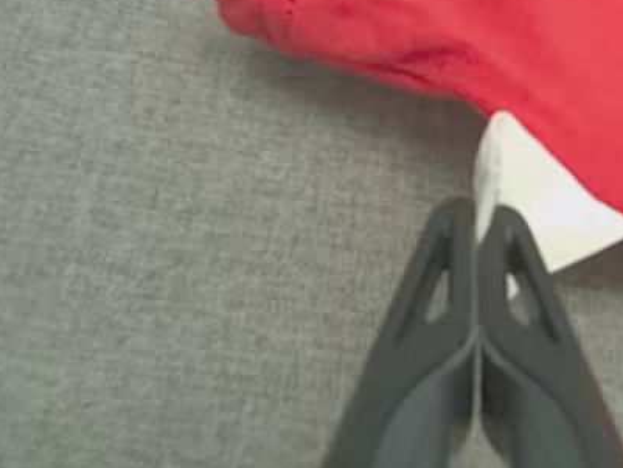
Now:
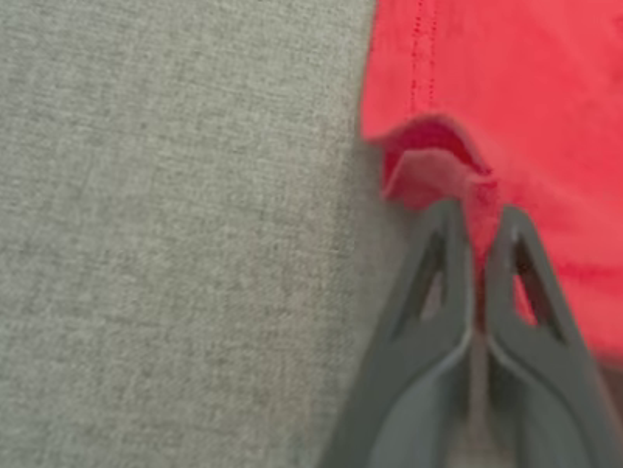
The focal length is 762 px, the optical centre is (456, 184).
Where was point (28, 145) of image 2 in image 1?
out of view
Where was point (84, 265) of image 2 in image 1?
[116, 9]
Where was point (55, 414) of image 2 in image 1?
[85, 128]
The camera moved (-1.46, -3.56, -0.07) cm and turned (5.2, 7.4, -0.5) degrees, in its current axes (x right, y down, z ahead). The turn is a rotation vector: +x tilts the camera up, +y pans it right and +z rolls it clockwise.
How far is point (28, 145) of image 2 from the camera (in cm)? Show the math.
Match in image 1: out of view, so can't triangulate
Depth ~ 14.8 cm
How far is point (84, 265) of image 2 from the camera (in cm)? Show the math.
Match in image 1: (116, 9)
Lens distortion: small
Without the rotation = (116, 9) rotated by (-5.2, -7.4, 0.5) degrees = (-1, 68)
Disparity in y = 68 - 265 = -197 px
Pixels from centre = 68 - 184 = -116 px
Depth = (focal length * move down - pixels from centre * move ahead) / disparity = (762 * (-3.56) - (-116) * (-0.07)) / (-197) = (-2712.72 - 8.12) / (-197) = -2720.84 / (-197) = 13.8 cm
